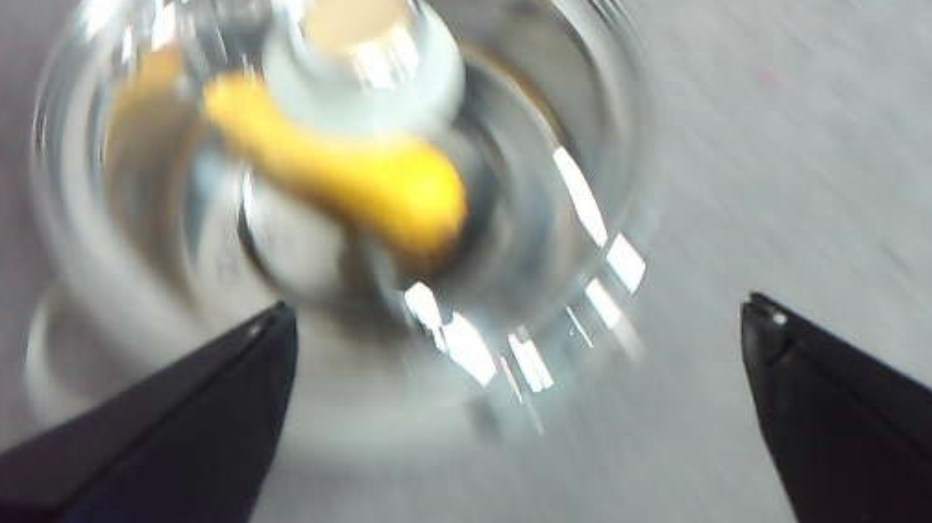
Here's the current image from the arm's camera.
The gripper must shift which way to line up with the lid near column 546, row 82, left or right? Right.
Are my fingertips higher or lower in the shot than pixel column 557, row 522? Higher.
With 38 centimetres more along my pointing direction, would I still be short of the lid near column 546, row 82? No.
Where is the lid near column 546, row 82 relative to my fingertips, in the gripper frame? 1.3 centimetres right / 4.1 centimetres down / 29.4 centimetres forward.
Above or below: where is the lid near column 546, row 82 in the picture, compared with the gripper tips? Above.
